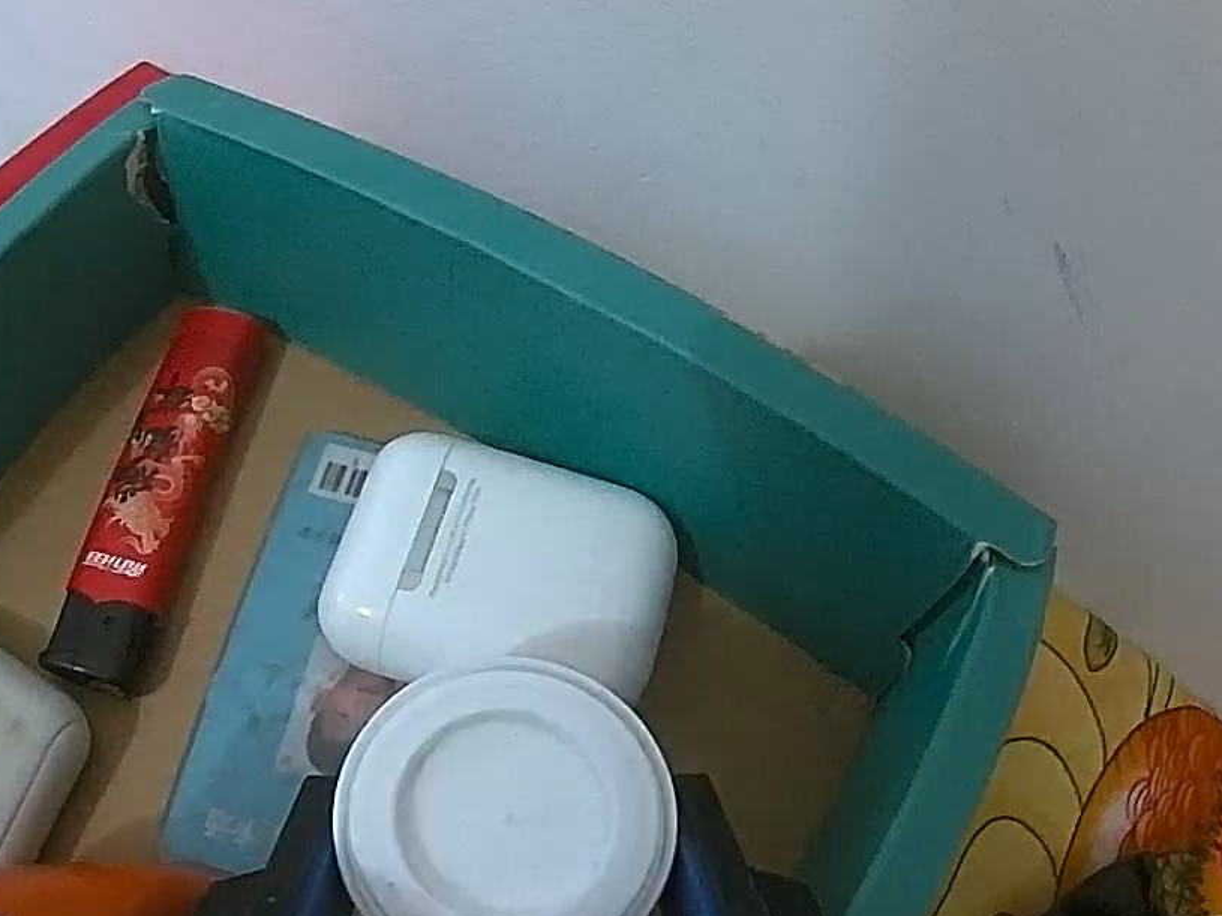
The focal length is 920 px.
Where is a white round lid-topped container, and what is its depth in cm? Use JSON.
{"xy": [501, 811], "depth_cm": 10.4}
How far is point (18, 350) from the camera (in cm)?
15.5
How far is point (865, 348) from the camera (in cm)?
15.8
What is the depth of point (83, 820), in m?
0.140
